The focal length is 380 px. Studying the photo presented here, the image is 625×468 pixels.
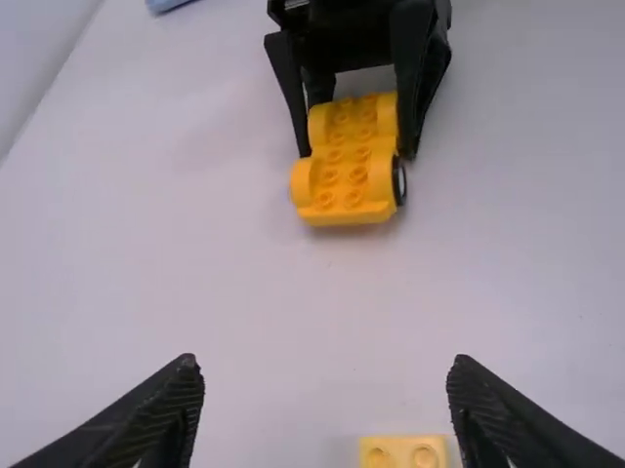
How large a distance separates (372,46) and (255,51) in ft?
0.540

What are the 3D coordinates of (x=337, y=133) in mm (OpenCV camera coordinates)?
(10, -62, 227)

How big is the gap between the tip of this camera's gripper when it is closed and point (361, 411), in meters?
0.086

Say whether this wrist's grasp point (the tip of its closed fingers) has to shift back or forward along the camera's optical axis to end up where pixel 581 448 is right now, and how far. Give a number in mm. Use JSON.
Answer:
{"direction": "back", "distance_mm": 40}

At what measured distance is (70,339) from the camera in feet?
0.823

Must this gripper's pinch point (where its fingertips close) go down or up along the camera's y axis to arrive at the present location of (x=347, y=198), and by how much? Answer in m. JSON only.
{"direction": "up", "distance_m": 0.055}

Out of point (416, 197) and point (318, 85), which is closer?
point (416, 197)

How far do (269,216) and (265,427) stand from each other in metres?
0.123

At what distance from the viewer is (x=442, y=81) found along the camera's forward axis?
10.09 inches

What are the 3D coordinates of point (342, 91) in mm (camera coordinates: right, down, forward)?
(16, -110, 286)

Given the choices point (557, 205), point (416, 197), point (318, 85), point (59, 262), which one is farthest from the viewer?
point (59, 262)

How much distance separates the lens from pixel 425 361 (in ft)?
0.555

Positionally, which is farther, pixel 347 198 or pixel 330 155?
pixel 330 155

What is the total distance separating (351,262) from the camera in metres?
0.208

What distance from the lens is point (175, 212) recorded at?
0.281 metres

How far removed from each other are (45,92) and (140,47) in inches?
6.70

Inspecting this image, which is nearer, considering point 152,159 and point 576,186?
point 576,186

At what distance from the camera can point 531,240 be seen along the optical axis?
18.1cm

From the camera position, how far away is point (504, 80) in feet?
0.781

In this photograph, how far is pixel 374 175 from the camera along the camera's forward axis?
0.618 ft

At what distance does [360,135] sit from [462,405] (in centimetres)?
16.6

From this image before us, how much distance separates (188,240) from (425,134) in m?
0.171

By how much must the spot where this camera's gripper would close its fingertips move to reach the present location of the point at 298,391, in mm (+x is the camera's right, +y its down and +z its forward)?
(-11, 39, 87)

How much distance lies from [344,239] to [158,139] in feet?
0.725

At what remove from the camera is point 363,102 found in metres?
0.232

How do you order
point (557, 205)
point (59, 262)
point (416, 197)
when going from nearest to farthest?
point (557, 205) < point (416, 197) < point (59, 262)

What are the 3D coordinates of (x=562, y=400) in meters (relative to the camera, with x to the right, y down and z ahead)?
(0.093, 0.063, 0.145)
